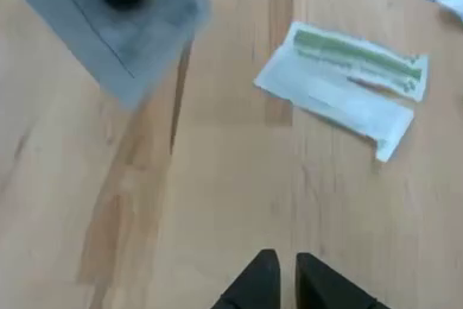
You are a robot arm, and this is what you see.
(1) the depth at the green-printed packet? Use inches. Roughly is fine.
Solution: 6 in
